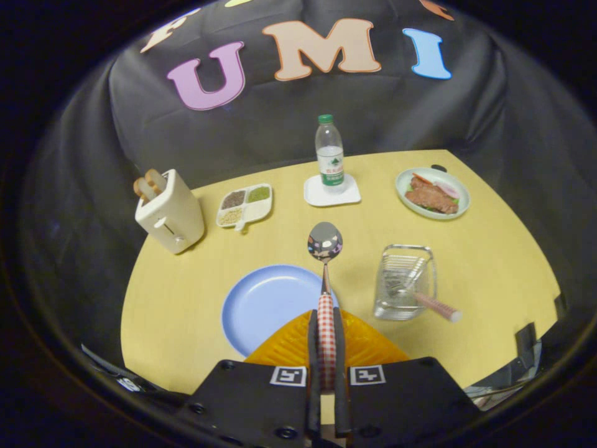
(1) the depth at the red-checked handle @ (x=327, y=332)? No need to be exact. Tell me briefly.
Solution: Close to 4 in.
(2) Find the distance between pixel (x=459, y=236) and the camera. No need to be exact. Tell me briefly.
Solution: Roughly 13 in.
(3) Estimate depth: pixel (x=302, y=294). No need to be exact. Tell me briefly.
Solution: I'd say 13 in.
(4) What's the camera depth reading for pixel (x=372, y=111)? No need to be exact. Tell me briefly.
Solution: Estimated at 23 in.
(5) depth check: pixel (x=388, y=160) beyond the round blue plate @ (x=265, y=305)?
Solution: Yes.
(6) From this vantage point, how far off is pixel (x=230, y=336)? No need to be exact. Tell me briefly.
Solution: It's roughly 11 in from the lens.
